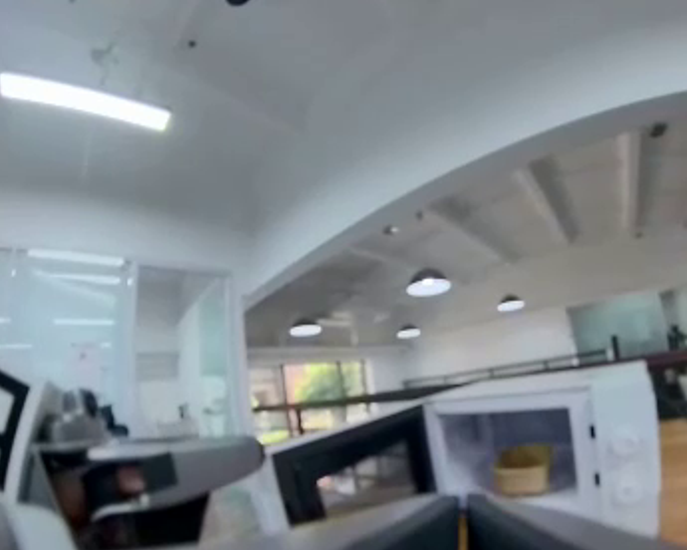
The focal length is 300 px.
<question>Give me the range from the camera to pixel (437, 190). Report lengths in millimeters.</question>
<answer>Its depth is about 1737 mm.</answer>
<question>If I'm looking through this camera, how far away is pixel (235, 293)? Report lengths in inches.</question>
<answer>131.9 in.</answer>
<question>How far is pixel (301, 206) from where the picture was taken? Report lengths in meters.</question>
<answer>Somewhere near 2.799 m.</answer>
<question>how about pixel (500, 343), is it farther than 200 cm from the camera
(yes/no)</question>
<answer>Yes.</answer>
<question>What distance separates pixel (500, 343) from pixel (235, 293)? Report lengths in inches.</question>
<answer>That's roughly 169.8 in.</answer>
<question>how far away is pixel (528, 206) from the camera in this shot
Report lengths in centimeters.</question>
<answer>About 402.2 cm.</answer>
